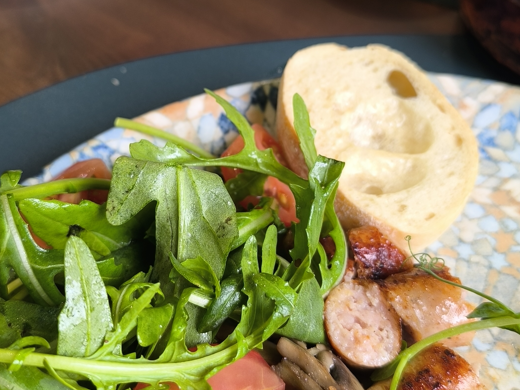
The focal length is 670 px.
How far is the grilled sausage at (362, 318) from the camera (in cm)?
17.9
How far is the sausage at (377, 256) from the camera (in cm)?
19.5
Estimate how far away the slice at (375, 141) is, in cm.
21.9
